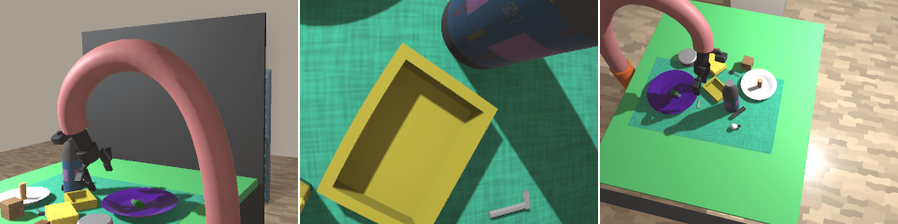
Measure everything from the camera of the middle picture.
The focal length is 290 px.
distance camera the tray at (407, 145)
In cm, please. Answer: Maybe 19.0 cm.
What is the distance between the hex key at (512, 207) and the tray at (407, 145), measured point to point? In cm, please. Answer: Around 9.7 cm, point to point.
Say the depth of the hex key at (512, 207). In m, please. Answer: Its depth is about 0.214 m.
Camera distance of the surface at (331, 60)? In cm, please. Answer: It's 17.6 cm away.
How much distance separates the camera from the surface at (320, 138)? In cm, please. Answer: Estimated at 17.5 cm.
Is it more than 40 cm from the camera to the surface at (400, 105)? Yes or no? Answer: no
